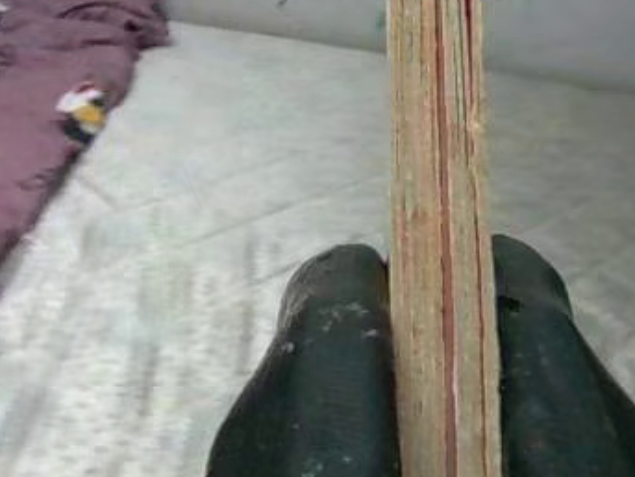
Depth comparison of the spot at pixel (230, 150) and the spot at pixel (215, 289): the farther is the spot at pixel (230, 150).
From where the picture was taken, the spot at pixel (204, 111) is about 106.3 cm away.
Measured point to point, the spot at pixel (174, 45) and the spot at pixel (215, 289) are 66.8 cm apart.
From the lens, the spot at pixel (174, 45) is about 127.0 cm away.
